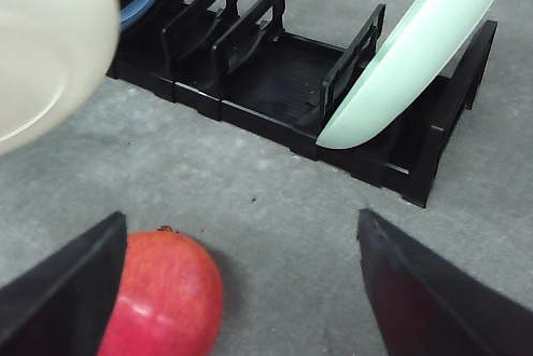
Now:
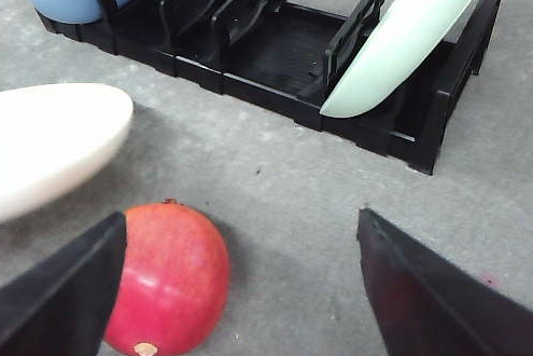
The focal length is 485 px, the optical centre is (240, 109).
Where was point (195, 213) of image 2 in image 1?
[190, 240]
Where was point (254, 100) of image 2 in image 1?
[251, 128]
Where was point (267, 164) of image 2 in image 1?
[263, 192]
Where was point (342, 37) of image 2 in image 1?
[340, 68]
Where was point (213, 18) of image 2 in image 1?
[213, 47]
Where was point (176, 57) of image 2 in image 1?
[175, 83]
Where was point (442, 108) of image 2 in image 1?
[435, 142]
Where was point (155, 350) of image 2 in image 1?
out of view
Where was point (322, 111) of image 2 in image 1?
[318, 142]
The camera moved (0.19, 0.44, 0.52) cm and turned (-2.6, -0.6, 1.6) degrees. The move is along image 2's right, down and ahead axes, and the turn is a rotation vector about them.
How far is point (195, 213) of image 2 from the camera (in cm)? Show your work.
Match in image 1: (190, 240)
Lens distortion: small
Corrected for the turn = (190, 240) rotated by (2.6, 0.6, -1.6) degrees = (199, 218)
Disparity in y = 218 - 213 = 5 px, too small to triangulate
Depth by eye ≈ 27.7 cm
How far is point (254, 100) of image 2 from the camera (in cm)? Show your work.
Match in image 1: (251, 128)
Lens distortion: small
Corrected for the turn = (251, 128) rotated by (2.6, 0.6, -1.6) degrees = (256, 106)
Disparity in y = 106 - 100 = 6 px, too small to triangulate
Depth by eye ≈ 39.5 cm
